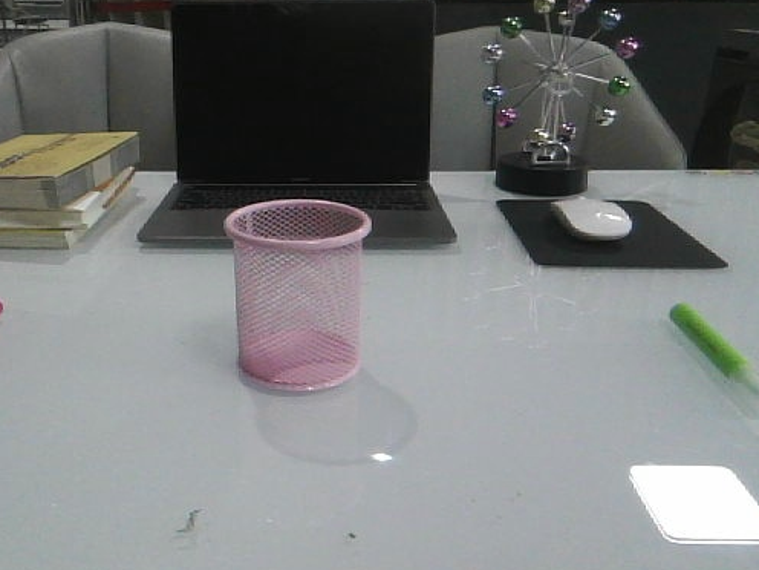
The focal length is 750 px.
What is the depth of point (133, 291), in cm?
61.9
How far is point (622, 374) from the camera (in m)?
0.488
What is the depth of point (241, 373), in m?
0.483
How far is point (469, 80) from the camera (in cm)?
113.9
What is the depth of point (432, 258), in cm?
69.3
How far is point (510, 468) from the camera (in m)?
0.400
